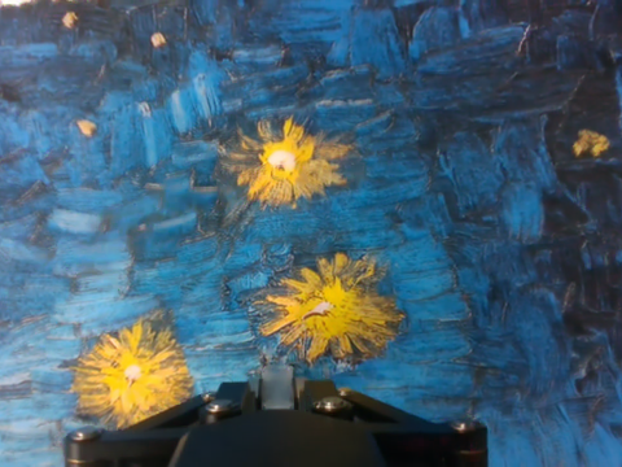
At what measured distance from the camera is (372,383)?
10.52 inches

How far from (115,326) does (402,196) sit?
14.2 cm

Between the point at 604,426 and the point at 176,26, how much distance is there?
26.5 cm

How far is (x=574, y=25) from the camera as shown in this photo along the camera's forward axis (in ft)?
0.892

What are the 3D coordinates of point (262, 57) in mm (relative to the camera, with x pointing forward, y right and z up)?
(265, -22, 80)

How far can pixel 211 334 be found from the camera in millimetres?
264

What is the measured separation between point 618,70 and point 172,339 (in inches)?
9.30

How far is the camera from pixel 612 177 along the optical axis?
0.273 metres

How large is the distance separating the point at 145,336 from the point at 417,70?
0.172 meters

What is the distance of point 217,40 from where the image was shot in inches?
10.39

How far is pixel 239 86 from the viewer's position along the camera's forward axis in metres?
0.264

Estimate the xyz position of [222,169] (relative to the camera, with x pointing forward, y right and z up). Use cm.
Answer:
(26.4, -4.0, 2.9)

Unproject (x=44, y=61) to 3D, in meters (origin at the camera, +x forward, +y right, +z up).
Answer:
(0.260, -0.120, 0.077)

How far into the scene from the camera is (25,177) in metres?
0.259

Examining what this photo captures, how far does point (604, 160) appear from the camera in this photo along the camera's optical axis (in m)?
0.273

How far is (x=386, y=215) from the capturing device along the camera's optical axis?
0.878 ft

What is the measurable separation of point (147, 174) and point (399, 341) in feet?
0.451

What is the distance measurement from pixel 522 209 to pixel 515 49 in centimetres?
7.3
